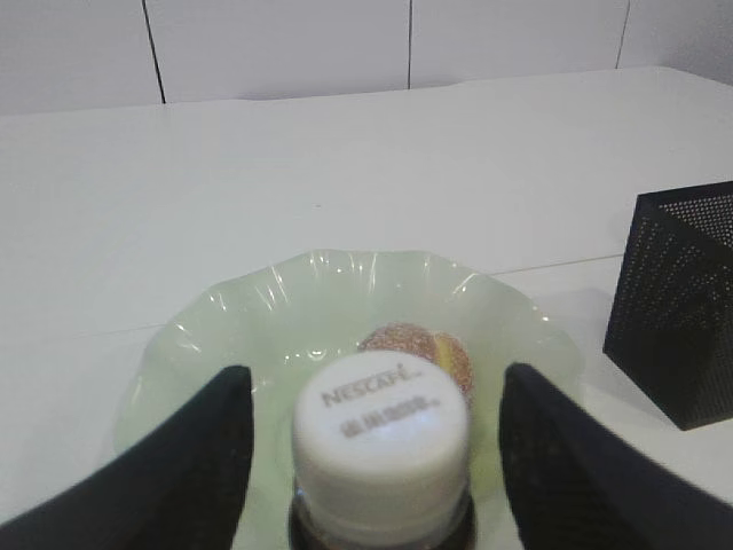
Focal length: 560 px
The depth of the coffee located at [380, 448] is 3.6 inches.
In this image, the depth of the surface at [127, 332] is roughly 15.3 inches.
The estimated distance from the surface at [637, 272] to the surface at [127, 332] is 12.8 inches.
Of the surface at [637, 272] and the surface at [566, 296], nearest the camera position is the surface at [637, 272].
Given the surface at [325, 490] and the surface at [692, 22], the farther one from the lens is the surface at [692, 22].
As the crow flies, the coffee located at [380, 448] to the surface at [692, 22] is 47.0 inches.
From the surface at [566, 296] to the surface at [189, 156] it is 18.9 inches.
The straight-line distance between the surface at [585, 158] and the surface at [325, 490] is 25.2 inches.
